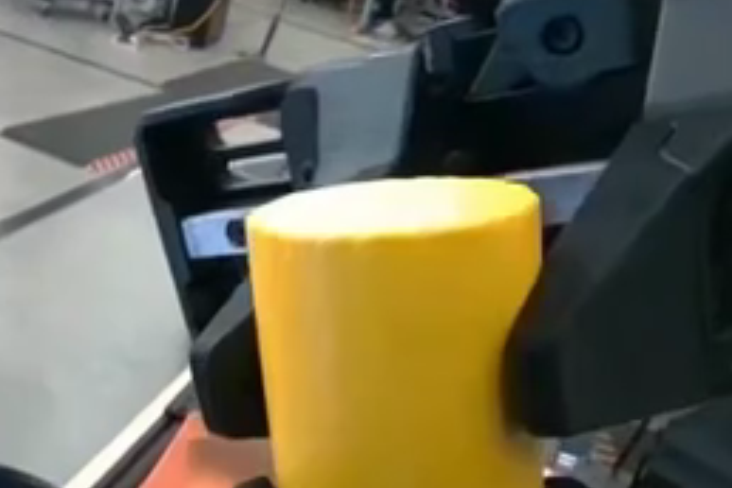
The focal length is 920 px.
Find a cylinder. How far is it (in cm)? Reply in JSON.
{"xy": [395, 259], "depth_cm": 8.1}
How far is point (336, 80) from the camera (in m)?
0.169
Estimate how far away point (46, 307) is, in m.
2.663
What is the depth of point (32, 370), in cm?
236.0
